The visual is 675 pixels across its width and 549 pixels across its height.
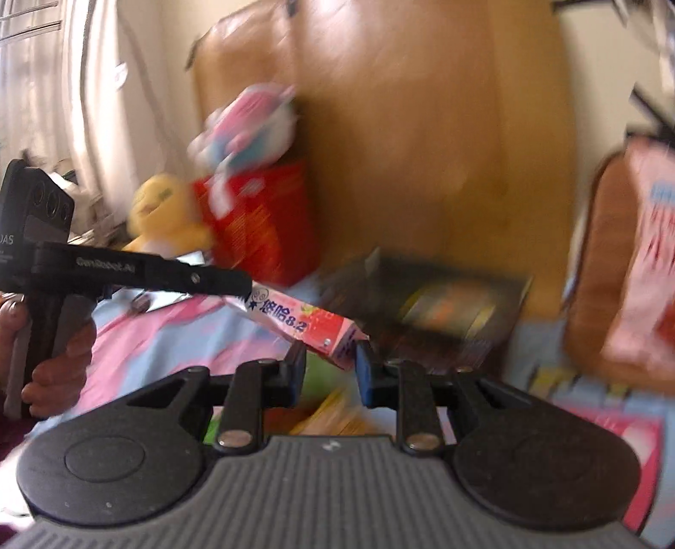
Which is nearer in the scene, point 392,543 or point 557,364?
point 392,543

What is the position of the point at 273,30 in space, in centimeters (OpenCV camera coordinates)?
(-11.2, -43.4, 43.6)

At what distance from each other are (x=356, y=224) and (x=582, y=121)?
359 millimetres

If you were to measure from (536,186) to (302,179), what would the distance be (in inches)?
14.33

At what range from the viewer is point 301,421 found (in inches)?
8.86

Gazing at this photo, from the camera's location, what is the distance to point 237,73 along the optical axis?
1.701 ft

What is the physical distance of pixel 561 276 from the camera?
1.017 ft

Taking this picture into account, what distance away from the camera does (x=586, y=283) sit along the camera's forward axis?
27.3cm

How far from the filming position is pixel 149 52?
599mm

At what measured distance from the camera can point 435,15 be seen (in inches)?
10.88

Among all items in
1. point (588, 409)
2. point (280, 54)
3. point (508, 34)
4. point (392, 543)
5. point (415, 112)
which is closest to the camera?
point (392, 543)

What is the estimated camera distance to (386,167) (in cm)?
42.0

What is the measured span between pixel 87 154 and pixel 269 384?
119.1cm

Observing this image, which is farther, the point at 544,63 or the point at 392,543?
the point at 544,63

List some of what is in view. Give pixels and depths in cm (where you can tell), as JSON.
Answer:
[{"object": "yellow plush", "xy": [162, 220], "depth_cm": 47.7}, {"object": "long pink snack box", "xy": [299, 324]}, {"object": "dark open box", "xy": [440, 305]}, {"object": "cartoon-pig bedspread", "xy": [174, 335], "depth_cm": 38.1}]

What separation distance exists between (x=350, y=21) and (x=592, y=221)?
410 millimetres

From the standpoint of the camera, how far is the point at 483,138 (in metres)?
0.303

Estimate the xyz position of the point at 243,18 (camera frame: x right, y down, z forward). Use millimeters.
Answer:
(-181, -500, 453)
